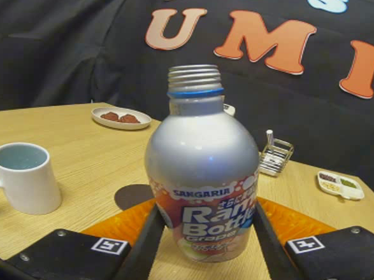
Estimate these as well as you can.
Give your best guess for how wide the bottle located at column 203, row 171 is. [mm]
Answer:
58
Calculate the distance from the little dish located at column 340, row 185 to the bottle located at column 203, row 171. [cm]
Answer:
58.9
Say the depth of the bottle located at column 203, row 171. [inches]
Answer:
3.6
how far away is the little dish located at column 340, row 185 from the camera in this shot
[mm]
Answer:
489
